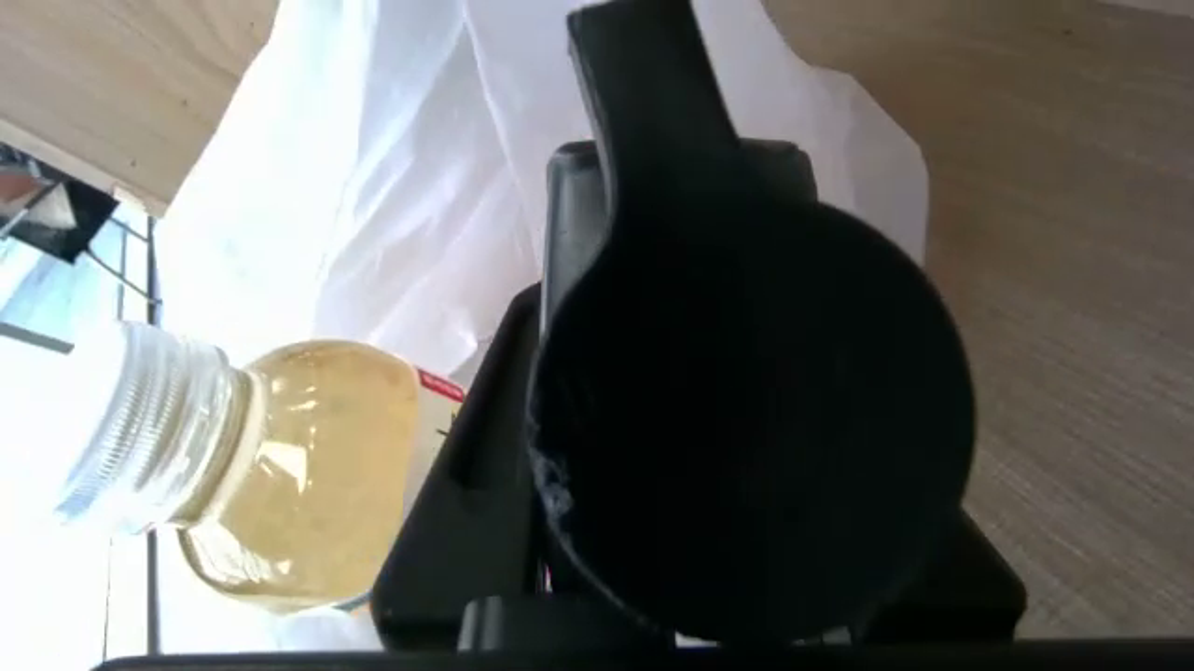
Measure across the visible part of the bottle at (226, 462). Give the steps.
True size ≈ 4.7 cm
Edges: (184, 557), (279, 348)
Size in the image = √((279 − 184)² + (557 − 348)²) = 230 px
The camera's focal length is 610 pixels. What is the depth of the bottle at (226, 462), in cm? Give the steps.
Distance = focal length × true size ÷ size in the image = 610 × 4.7 ÷ 230 = 12.5 cm
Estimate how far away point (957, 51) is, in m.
0.24
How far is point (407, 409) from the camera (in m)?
0.14
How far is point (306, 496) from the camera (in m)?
0.13
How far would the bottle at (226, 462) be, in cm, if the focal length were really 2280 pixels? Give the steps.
Distance = focal length × true size ÷ size in the image = 2280 × 4.7 ÷ 230 = 46.6 cm
